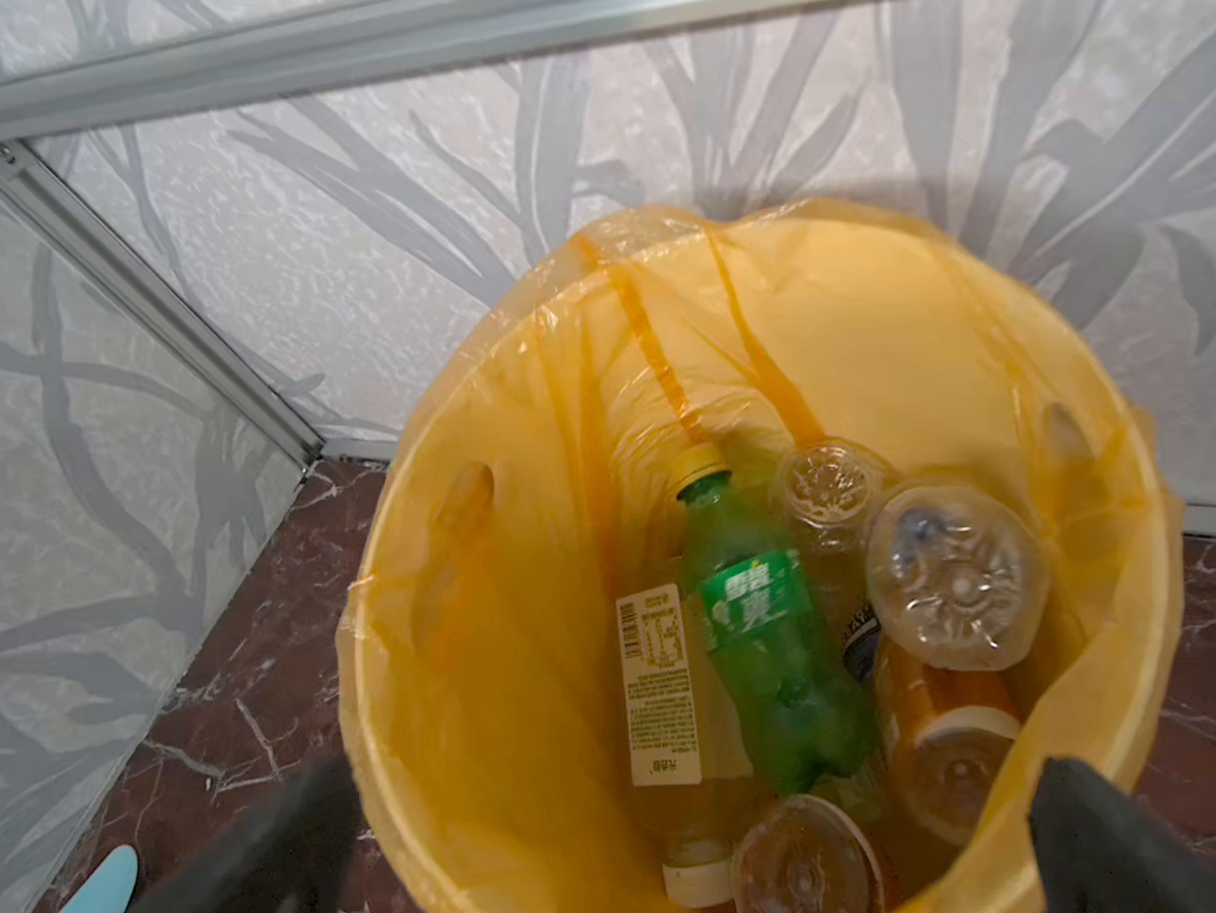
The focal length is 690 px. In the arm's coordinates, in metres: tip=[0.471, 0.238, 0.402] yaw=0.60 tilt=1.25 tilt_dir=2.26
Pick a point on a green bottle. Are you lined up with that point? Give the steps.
Green bottle: pixel (764, 657)
Where the gripper would land if lowered straight down: below the picture
Error right in the picture ~ -0.018 m
Error up in the picture ~ 0.113 m
Picture right, in the arm's axes = (cos(yaw), sin(yaw)) = (cos(0.60), sin(0.60)) = (0.825, 0.565)
Picture up, in the arm's axes = (-sin(yaw), cos(yaw)) = (-0.565, 0.825)
Move = error right * picture right + error up * picture up = -0.018 * (0.825, 0.565) + 0.113 * (-0.565, 0.825) = (-0.079, 0.083) m
Target = tip + move = (0.471, 0.238) + (-0.079, 0.083) = (0.392, 0.321) m
Distance to move = sqrt((-0.079)**2 + 0.083**2) = 0.115 m
Lined up (within 0.02 m)? 0.115 >= 0.02, so no
